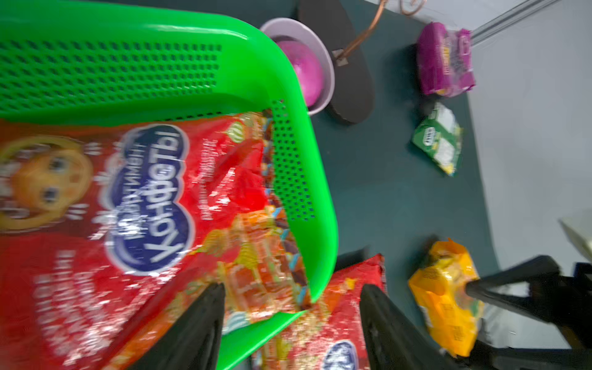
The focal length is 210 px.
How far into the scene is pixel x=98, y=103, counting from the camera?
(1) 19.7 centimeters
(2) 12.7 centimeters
(1)
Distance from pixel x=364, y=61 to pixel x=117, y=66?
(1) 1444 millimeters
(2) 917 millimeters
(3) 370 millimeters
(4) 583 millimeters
(3)
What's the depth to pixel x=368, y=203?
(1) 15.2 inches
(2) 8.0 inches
(1)
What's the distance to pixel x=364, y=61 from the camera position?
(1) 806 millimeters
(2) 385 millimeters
(2)
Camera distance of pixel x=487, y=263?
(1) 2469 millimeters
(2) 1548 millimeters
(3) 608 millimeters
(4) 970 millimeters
(3)
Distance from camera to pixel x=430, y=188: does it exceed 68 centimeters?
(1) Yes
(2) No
(2)
